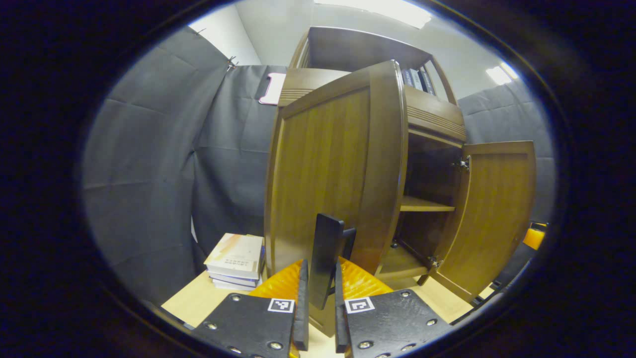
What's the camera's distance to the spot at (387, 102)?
122 millimetres from the camera.
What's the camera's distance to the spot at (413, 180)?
688 millimetres from the camera.
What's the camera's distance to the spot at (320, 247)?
123 millimetres from the camera.
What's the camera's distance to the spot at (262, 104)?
939 millimetres from the camera.
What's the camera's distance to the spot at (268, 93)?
952 millimetres from the camera.
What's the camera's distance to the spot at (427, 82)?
482 millimetres from the camera.
